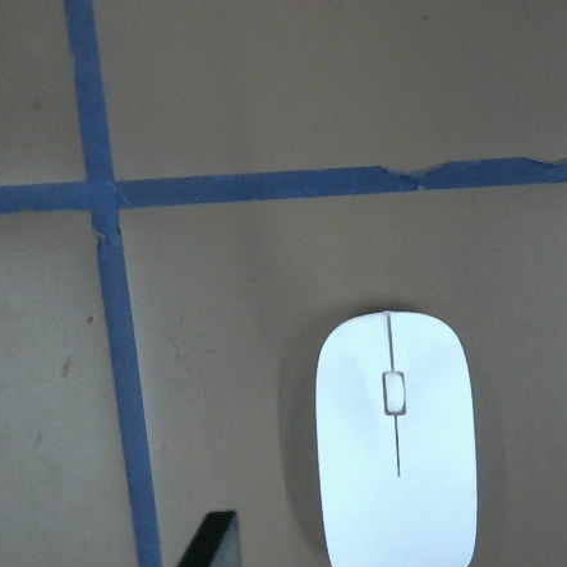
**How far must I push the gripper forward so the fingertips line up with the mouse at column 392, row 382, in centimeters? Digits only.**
5.5

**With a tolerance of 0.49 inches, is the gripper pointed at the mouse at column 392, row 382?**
Nope

